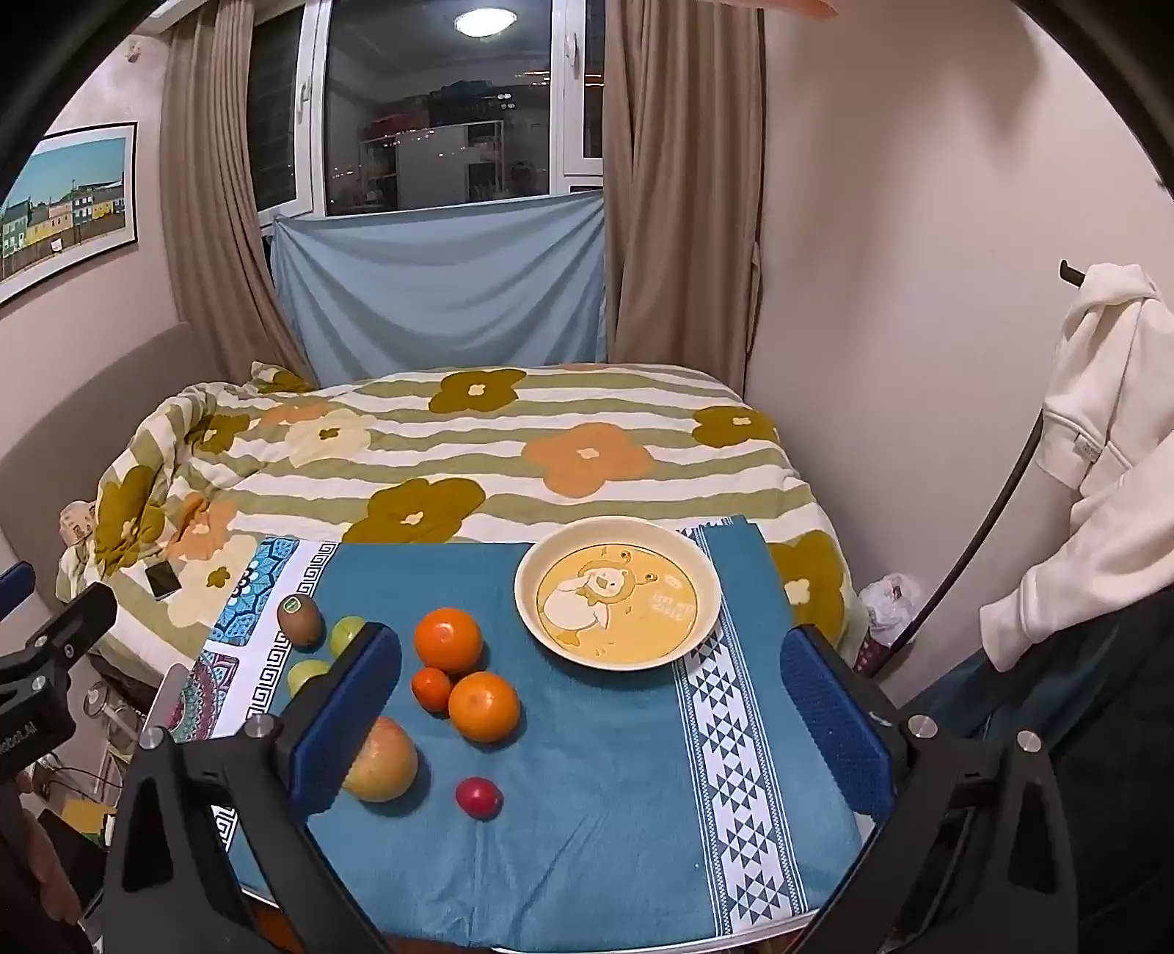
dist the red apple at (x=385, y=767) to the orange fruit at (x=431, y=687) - 3.5 inches
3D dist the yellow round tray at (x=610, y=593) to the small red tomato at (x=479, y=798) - 9.7 inches
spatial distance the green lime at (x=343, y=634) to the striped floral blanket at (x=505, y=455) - 27.4 inches
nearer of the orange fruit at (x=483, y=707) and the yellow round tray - the orange fruit
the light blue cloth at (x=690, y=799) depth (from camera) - 11.4 inches
